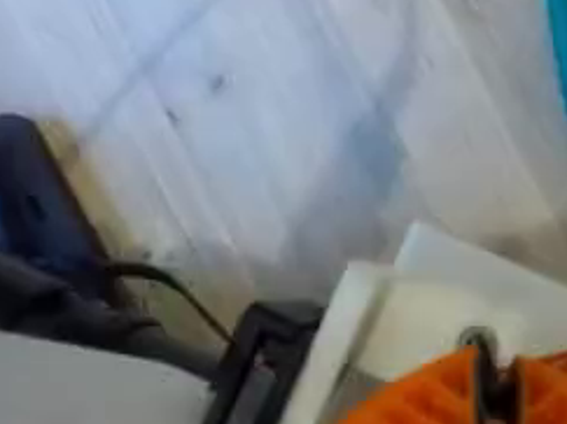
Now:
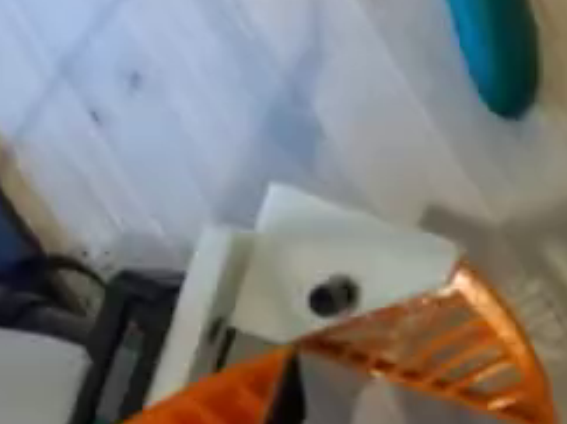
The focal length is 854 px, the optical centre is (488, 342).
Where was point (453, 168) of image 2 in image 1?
[535, 205]
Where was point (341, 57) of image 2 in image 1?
[432, 81]
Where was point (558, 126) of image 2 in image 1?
out of view
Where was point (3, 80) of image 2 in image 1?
[81, 72]
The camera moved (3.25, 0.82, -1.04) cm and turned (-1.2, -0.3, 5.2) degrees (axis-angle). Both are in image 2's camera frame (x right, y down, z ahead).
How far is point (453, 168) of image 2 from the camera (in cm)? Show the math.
In image 1: (535, 205)
Lens distortion: small
Without the rotation = (535, 205) rotated by (1.2, 0.3, -5.2) degrees = (526, 183)
Shift in x = 526 - 453 = 73 px
Pixels from centre = 526 - 488 = 38 px
Depth = (focal length × move right - pixels from centre × move ahead) / shift = (854 × 3.25 - 38 × (-1.04)) / 73 = (2775.5 - (-39.52)) / 73 = 2815.02 / 73 = 38.6 cm
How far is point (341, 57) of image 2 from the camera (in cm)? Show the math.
In image 1: (432, 81)
Lens distortion: small
Without the rotation = (432, 81) rotated by (1.2, 0.3, -5.2) degrees = (412, 67)
Shift in x = 412 - 341 = 71 px
Pixels from centre = 412 - 488 = -76 px
Depth = (focal length × move right - pixels from centre × move ahead) / shift = (854 × 3.25 - (-76) × (-1.04)) / 71 = (2775.5 - 79.04) / 71 = 2696.46 / 71 = 38.0 cm
